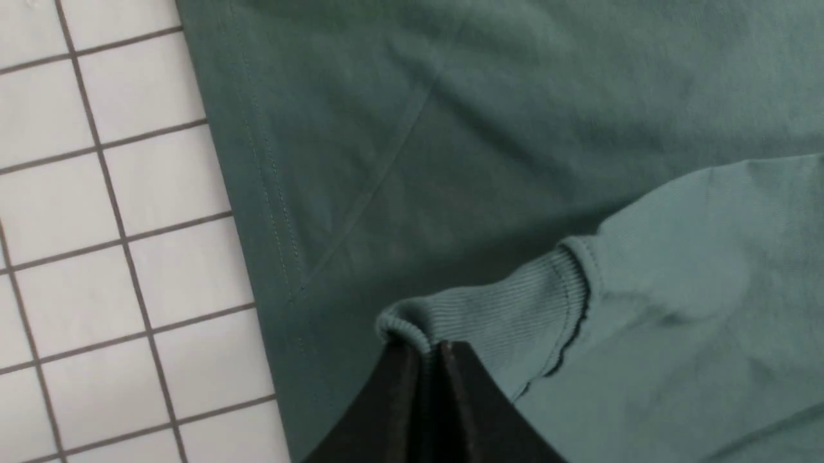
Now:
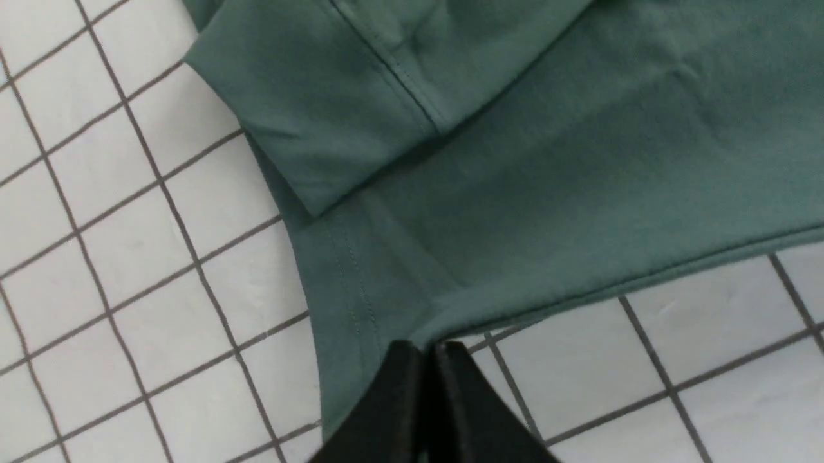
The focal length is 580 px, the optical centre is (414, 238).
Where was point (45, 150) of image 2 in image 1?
[37, 354]
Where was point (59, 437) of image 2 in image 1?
out of view
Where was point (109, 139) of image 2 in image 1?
[121, 364]
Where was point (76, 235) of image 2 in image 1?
[60, 453]
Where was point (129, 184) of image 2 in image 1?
[134, 416]
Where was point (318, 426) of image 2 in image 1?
out of view
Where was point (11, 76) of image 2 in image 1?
[7, 260]
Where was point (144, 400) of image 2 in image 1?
out of view
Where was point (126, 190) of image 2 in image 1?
[130, 421]
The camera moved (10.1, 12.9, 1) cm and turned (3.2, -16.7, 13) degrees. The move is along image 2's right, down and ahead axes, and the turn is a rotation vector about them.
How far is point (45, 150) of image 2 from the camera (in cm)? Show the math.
In image 1: (37, 354)
Lens distortion: small
Corrected for the turn = (37, 354) rotated by (-3.2, 16.7, -13) degrees = (273, 427)
Parallax in y = 427 - 150 = 277 px
Pixels from centre = 427 - 238 = 189 px
Depth = (focal length · move down - pixels from centre · move ahead) / parallax = (580 · 12.9 - 189 · 1) / 277 = (7482 - 189) / 277 = 7293 / 277 = 26.3 cm
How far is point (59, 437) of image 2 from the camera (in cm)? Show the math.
In image 1: out of view, so can't triangulate
Estimated depth ≈ 25.4 cm
